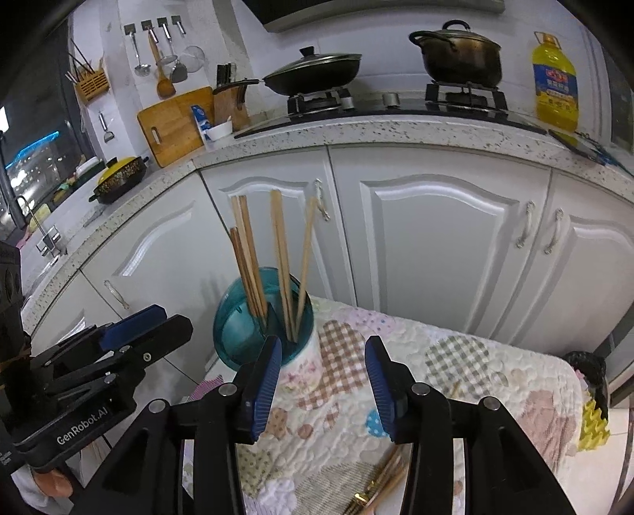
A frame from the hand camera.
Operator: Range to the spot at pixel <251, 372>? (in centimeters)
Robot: Somewhere near 9.4cm.
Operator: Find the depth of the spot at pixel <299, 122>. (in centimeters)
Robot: Roughly 46.7cm.
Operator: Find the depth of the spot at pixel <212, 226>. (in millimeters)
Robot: Depth: 748mm.
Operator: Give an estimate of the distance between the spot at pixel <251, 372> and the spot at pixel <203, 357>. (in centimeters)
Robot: Approximately 85.1cm.
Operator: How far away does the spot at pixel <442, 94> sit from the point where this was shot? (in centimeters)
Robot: Estimated at 45.3cm.
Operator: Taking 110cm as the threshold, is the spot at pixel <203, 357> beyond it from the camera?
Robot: No.
